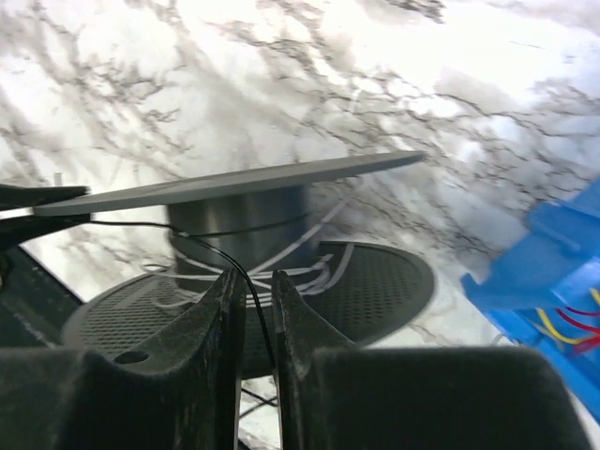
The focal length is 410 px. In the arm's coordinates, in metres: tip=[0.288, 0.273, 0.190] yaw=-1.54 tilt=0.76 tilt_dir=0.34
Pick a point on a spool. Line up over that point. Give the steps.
Spool: at (247, 217)
Spot straight below the gripper: (296, 246)
Error right in the image ≈ -0.022 m
Error up in the image ≈ 0.016 m
Image right, in the arm's axes = (cos(yaw), sin(yaw)) = (cos(-1.54), sin(-1.54)) = (0.031, -1.000)
Image up, in the arm's axes = (-sin(yaw), cos(yaw)) = (1.000, 0.031)
Move = error right × image right + error up × image up = -0.022 × (0.031, -1.000) + 0.016 × (1.000, 0.031) = (0.015, 0.022) m
Target = tip + move = (0.288, 0.273) + (0.015, 0.022) = (0.303, 0.295) m
Distance to move = √(0.015² + 0.022²) = 0.027 m
Lined up to begin with (within 0.02 m)? 0.027 ≥ 0.02, so no
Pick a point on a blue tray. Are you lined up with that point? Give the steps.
Blue tray: at (548, 253)
Spot straight below the gripper: (296, 246)
Error right in the image ≈ 0.126 m
Error up in the image ≈ -0.005 m
Image right, in the arm's axes = (cos(yaw), sin(yaw)) = (cos(-1.54), sin(-1.54)) = (0.031, -1.000)
Image up, in the arm's axes = (-sin(yaw), cos(yaw)) = (1.000, 0.031)
Move = error right × image right + error up × image up = 0.126 × (0.031, -1.000) + (-0.005) × (1.000, 0.031) = (-0.001, -0.126) m
Target = tip + move = (0.288, 0.273) + (-0.001, -0.126) = (0.287, 0.147) m
Distance to move = √((-0.001)² + (-0.126)²) = 0.126 m
Lined up (within 0.02 m)? 0.126 ≥ 0.02, so no
